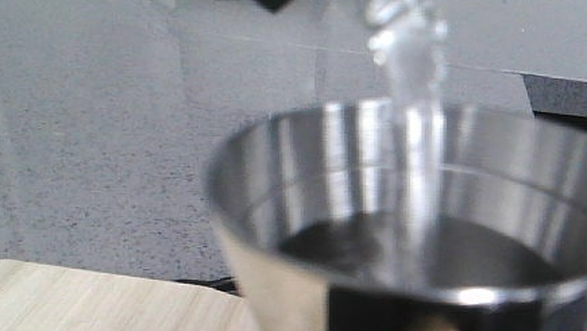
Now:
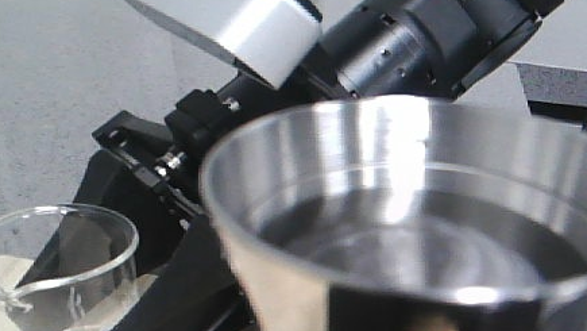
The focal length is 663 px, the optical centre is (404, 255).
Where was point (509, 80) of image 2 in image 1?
[515, 91]
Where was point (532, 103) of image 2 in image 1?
[538, 113]
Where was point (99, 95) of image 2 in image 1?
[108, 102]
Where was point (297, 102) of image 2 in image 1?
hidden
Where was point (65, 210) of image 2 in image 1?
moved
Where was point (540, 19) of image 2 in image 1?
moved
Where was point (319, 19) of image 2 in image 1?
moved
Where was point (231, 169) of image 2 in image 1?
moved
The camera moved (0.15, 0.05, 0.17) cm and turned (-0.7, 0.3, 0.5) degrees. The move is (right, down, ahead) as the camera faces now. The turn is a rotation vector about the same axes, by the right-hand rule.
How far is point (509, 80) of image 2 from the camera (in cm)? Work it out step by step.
Match in image 1: (515, 91)
Lens distortion: small
Without the rotation = (515, 91) rotated by (0.7, -0.3, -0.5) degrees = (510, 82)
Shift in y = 82 - 80 = 2 px, too small to triangulate
Estimated depth ≈ 66.9 cm
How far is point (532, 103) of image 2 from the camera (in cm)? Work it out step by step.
Match in image 1: (538, 113)
Lens distortion: small
Without the rotation = (538, 113) rotated by (0.7, -0.3, -0.5) degrees = (533, 104)
Shift in x = 533 - 532 = 1 px, too small to triangulate
Estimated depth ≈ 75.4 cm
